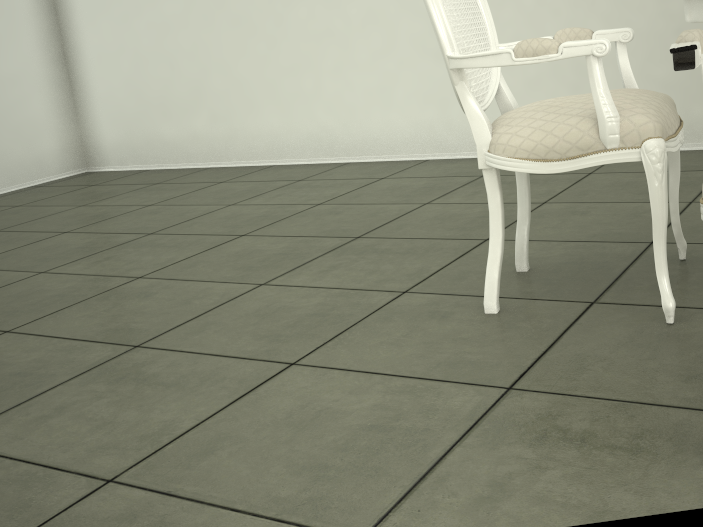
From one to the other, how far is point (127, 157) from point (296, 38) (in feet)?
6.28

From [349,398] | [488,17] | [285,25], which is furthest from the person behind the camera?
[285,25]

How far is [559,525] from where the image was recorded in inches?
57.6

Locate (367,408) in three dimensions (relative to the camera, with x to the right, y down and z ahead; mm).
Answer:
(37, 323, 2013)

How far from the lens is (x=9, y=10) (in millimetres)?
6489

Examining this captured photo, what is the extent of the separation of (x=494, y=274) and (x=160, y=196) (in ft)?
10.9

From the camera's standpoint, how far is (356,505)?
1.63 m

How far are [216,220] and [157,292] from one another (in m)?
1.20

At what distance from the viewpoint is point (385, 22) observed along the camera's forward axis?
5.25 meters

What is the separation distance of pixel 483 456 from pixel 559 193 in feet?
7.78

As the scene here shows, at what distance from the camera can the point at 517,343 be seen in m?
2.25

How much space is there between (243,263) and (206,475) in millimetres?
1704

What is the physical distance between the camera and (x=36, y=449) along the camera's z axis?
2074 millimetres

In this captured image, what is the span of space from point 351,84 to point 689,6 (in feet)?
12.0

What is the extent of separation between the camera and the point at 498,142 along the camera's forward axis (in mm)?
2328

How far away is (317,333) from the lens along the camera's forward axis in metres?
2.55

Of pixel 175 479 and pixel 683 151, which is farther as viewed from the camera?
pixel 683 151

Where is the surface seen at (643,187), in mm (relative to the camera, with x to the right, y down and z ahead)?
(1271, -328, 3768)

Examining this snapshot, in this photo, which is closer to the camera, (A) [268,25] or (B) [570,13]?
(B) [570,13]

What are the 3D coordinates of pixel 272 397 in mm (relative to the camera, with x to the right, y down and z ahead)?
(-187, 318, 2157)

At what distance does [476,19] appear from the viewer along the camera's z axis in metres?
2.62

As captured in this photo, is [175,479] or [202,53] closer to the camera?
[175,479]

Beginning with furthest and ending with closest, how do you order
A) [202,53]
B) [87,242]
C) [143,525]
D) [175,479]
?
[202,53] > [87,242] > [175,479] > [143,525]
